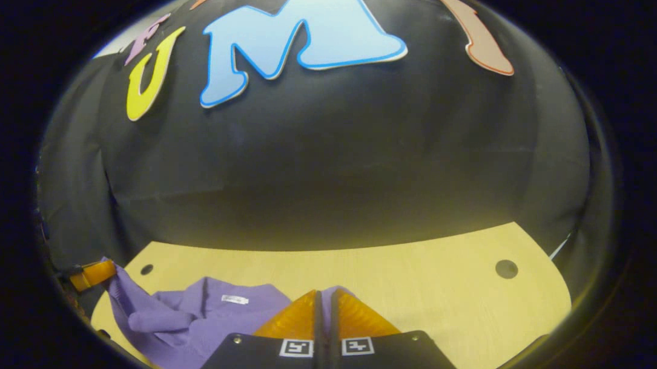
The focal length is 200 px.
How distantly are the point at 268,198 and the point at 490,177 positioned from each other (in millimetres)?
410

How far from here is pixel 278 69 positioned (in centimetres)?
24.3

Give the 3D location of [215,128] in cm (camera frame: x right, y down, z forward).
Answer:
(-20.8, -12.3, 30.4)

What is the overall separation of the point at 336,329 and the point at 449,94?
0.339 meters

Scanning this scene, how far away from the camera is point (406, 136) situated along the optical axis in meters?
0.261

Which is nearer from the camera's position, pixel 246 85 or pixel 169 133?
pixel 246 85

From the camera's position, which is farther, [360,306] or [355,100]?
[355,100]

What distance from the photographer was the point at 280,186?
1.055 feet

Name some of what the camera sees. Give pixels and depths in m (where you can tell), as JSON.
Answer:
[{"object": "table", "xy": [421, 292], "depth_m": 0.217}, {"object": "garment", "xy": [191, 322]}]

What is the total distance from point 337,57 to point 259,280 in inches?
17.02

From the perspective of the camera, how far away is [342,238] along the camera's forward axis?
1.128 feet

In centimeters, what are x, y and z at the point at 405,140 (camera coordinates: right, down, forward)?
(11.2, -7.5, 26.4)

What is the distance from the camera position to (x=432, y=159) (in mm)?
269

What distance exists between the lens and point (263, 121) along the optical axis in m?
0.284

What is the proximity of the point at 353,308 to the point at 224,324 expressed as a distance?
24.9 cm

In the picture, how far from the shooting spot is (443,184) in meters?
0.282

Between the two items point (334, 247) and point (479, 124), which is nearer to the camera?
point (479, 124)

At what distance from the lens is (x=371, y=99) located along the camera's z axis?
9.68 inches
